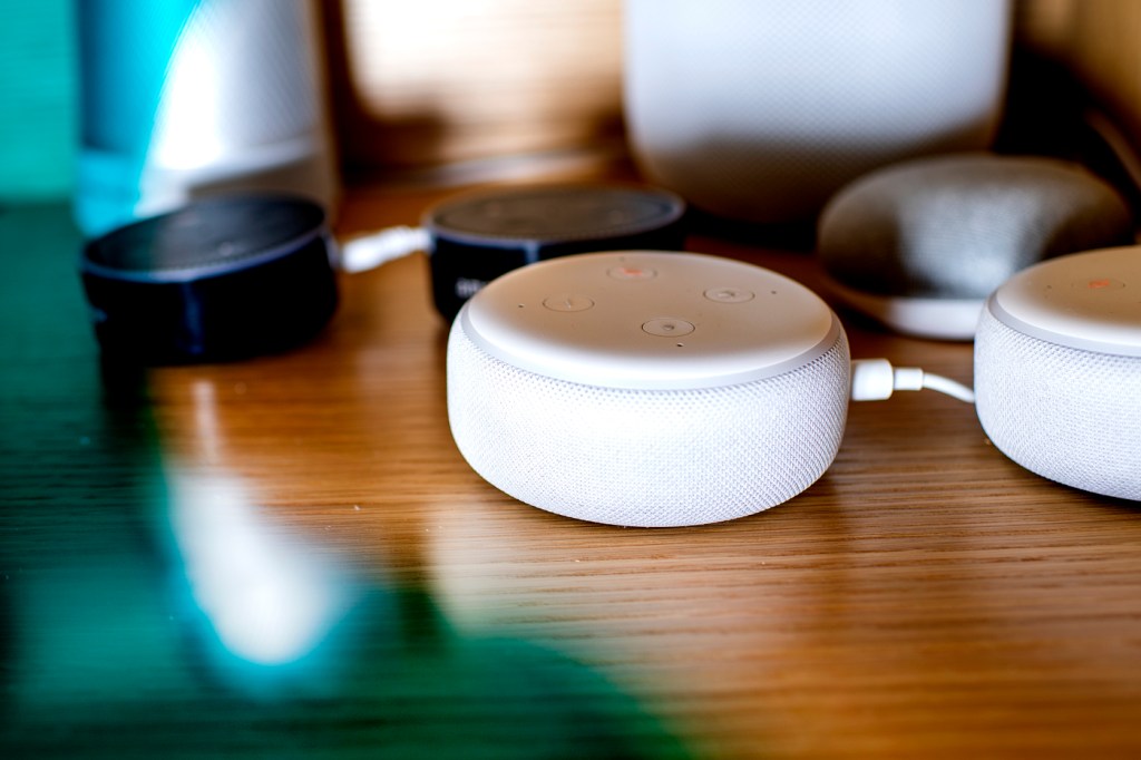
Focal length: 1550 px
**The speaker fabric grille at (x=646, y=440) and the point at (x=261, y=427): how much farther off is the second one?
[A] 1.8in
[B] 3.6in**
B

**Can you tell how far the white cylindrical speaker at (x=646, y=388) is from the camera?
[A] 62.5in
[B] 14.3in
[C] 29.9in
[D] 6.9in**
B

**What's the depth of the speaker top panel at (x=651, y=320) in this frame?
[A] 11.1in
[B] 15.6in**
B

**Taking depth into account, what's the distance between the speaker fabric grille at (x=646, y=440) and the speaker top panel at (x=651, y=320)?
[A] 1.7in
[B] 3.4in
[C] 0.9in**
A

